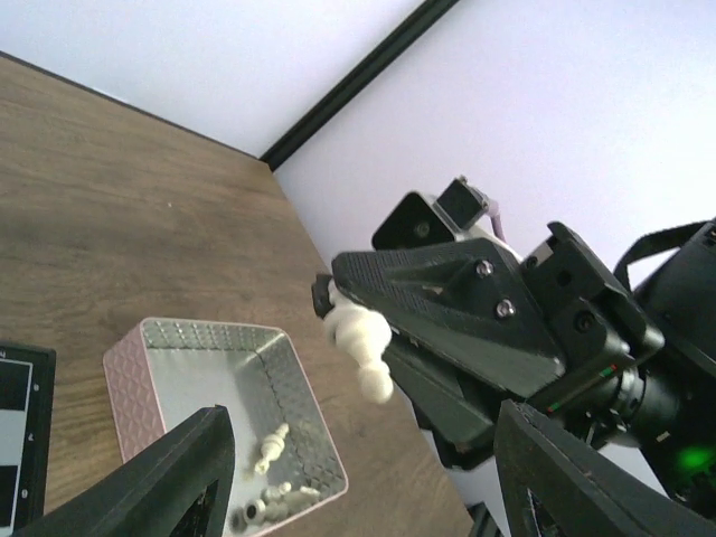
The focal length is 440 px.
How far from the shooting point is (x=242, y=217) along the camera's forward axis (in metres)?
0.64

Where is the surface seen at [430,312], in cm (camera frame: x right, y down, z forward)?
(2.2, 1.3, 14.1)

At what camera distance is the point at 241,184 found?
0.70m

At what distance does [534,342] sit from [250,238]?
1.736 ft

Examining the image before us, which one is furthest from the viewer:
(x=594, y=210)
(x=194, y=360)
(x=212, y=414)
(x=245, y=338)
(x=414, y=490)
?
(x=594, y=210)

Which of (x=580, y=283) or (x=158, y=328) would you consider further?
(x=158, y=328)

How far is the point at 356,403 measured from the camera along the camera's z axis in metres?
0.58

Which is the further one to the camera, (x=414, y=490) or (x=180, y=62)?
(x=180, y=62)

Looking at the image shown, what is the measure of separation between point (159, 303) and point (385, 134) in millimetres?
531

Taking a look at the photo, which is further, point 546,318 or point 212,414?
point 546,318

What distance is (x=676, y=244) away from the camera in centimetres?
21.9

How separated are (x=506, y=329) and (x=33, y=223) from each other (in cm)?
38.9

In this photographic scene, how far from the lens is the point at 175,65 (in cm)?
60.8

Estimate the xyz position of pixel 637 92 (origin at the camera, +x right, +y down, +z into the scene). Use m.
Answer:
(0.400, -0.262, 0.631)

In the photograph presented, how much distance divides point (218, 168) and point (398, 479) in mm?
515

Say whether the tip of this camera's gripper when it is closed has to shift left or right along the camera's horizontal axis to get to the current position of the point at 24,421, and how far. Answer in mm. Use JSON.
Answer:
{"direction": "left", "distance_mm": 200}

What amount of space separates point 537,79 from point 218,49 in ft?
1.61

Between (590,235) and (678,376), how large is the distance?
1.586ft

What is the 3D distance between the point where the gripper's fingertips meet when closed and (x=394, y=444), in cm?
54.1

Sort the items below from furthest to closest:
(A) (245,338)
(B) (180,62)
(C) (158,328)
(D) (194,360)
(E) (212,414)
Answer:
1. (B) (180,62)
2. (A) (245,338)
3. (D) (194,360)
4. (C) (158,328)
5. (E) (212,414)

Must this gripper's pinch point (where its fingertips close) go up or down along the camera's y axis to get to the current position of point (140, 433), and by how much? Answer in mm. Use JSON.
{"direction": "down", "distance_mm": 75}

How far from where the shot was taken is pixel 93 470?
0.28m

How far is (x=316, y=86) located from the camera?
0.79m

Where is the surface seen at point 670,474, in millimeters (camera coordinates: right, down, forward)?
(154, 101, 216)

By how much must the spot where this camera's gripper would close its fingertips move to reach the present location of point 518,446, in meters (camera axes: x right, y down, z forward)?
(0.029, -0.002, -0.013)

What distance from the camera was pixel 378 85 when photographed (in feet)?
2.66

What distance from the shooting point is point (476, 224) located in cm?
23.0
